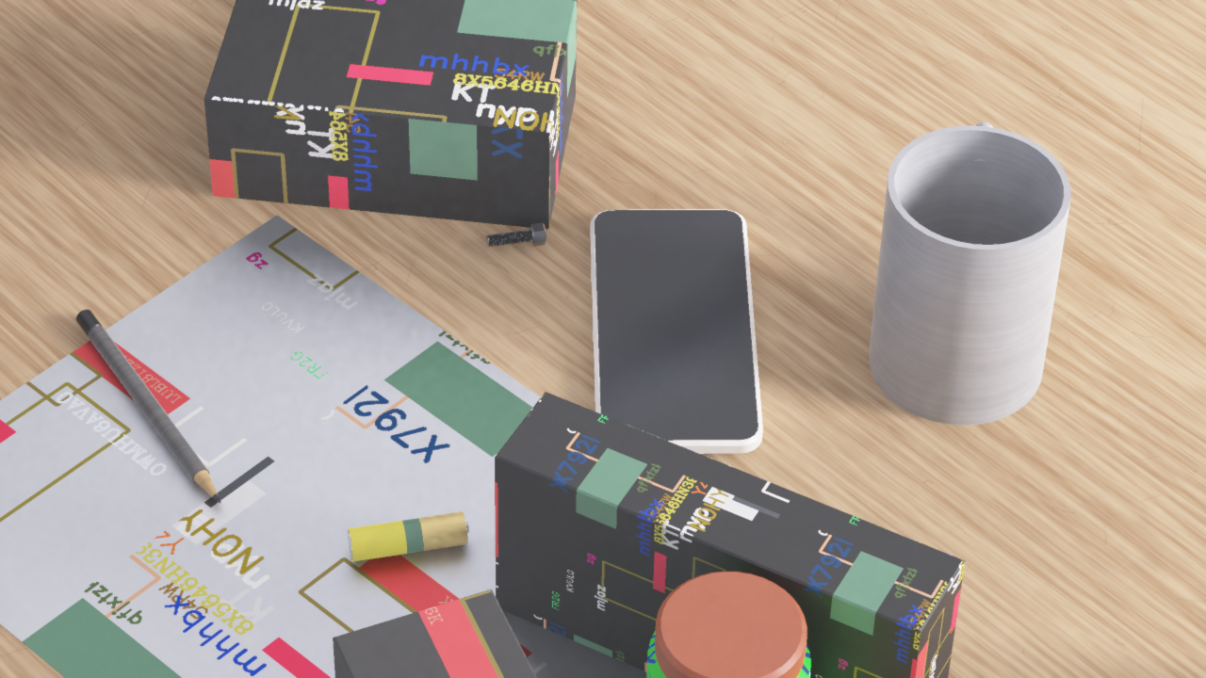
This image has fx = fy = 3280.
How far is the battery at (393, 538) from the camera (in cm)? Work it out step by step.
Real size ≈ 5.2 cm
Endpoints: (348, 545), (468, 527)
Size in the image = √((468 - 348)² + (545 - 527)²) = 121 px
Depth = focal length × real size / size in the image = 3280 × 5.2 / 121 = 141.0 cm
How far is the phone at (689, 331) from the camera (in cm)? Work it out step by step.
Real size ≈ 7.3 cm
Endpoints: (594, 334), (754, 329)
Size in the image = √((754 - 594)² + (334 - 329)²) = 160 px
Depth = focal length × real size / size in the image = 3280 × 7.3 / 160 = 149.7 cm
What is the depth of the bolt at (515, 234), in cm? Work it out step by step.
Real size ≈ 2.8 cm
Endpoints: (486, 235), (545, 234)
Size in the image = √((545 - 486)² + (235 - 234)²) = 59 px
Depth = focal length × real size / size in the image = 3280 × 2.8 / 59 = 155.7 cm
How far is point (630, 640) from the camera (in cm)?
135.0
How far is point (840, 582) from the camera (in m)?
1.271
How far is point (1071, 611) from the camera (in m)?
1.387
